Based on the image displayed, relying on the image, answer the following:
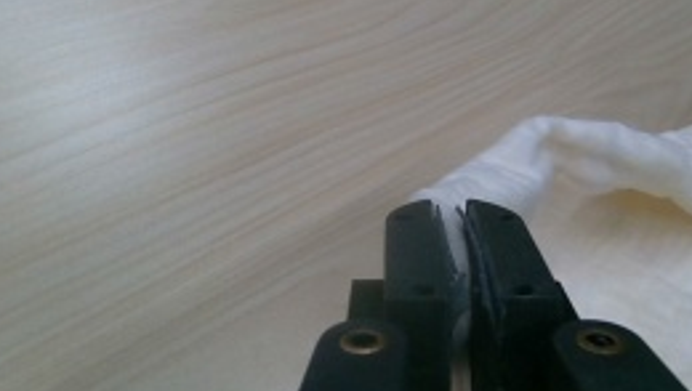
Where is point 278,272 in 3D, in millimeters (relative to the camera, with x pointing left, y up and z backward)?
(23, -27, -200)

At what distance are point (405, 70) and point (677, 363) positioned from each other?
0.18 meters

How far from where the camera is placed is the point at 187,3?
0.30 m

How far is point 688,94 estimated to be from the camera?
32.0cm

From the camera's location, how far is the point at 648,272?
220mm

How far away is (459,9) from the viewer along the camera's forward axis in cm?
34.5

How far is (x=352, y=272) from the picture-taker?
0.20m

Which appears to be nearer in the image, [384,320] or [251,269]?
[384,320]

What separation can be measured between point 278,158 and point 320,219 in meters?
0.04

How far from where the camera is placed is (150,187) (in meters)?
0.22

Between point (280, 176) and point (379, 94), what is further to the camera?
point (379, 94)

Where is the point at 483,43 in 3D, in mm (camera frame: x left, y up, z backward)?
(-77, 85, -322)

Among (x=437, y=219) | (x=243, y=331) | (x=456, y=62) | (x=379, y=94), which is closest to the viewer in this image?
(x=437, y=219)

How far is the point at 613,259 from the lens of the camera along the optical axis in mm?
223

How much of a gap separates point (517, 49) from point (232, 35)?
15.7 centimetres

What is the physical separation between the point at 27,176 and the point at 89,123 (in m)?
0.03

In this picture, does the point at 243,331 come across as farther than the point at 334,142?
No

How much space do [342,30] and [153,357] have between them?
7.86 inches

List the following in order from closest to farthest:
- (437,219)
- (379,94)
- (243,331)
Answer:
1. (437,219)
2. (243,331)
3. (379,94)

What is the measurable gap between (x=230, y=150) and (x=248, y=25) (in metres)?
0.09

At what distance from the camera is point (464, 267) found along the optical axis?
95mm

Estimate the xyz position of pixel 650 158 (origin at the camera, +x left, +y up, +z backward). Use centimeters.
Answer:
(-11.5, 1.4, -20.8)

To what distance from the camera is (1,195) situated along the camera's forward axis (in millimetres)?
208
